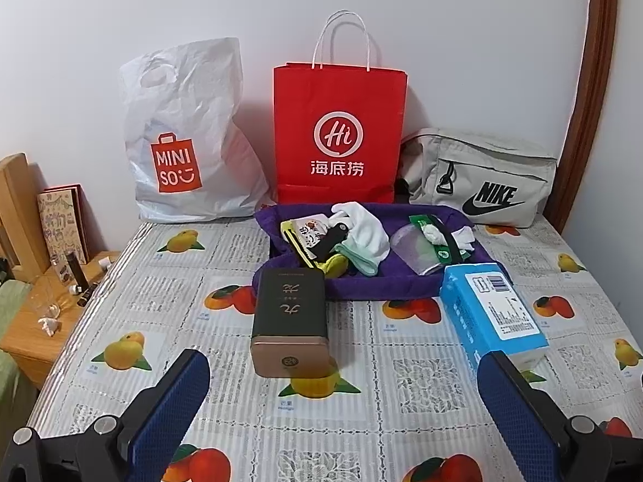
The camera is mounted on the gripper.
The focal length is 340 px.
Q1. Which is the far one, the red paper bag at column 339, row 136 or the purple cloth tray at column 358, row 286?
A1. The red paper bag.

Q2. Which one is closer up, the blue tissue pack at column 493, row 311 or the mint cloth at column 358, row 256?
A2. The blue tissue pack.

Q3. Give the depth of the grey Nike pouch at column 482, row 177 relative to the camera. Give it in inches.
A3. Approx. 24.0 in.

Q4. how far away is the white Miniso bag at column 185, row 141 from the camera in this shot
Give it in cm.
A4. Approx. 46.6 cm.

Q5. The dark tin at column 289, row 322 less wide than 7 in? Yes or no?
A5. Yes.

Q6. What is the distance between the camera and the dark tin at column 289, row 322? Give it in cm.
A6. Approx. 34.5 cm.

